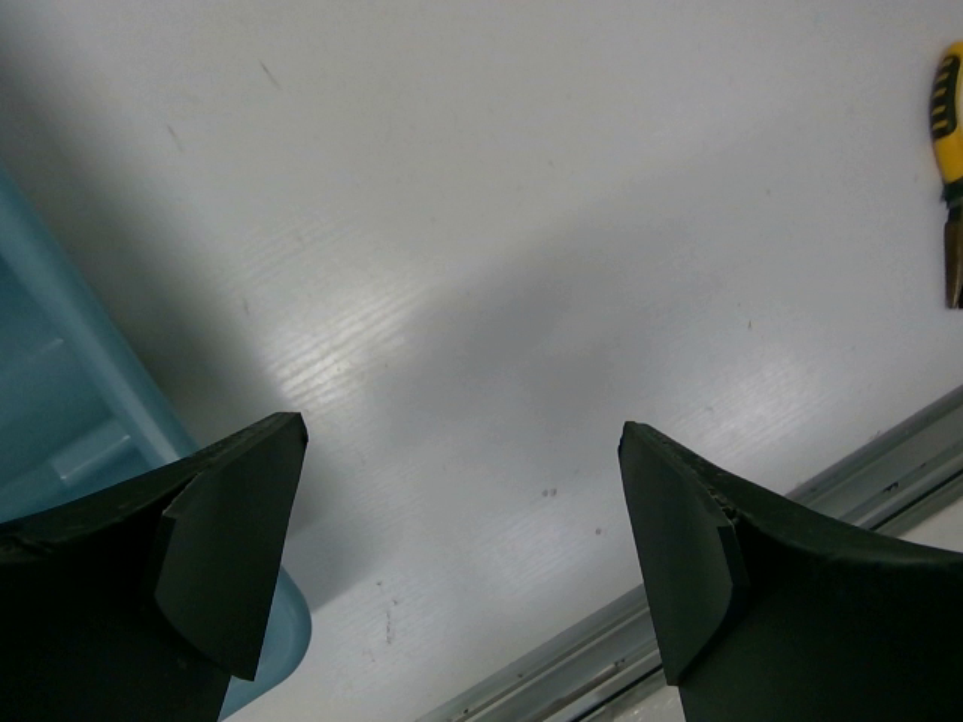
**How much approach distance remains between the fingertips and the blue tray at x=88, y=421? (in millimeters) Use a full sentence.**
Along the tool axis, the blue tray at x=88, y=421 sits beyond the tool tip by 80 mm.

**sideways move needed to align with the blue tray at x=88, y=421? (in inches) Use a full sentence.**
Compared with the fingertips, the blue tray at x=88, y=421 sits off to the side by 7.5 in left.

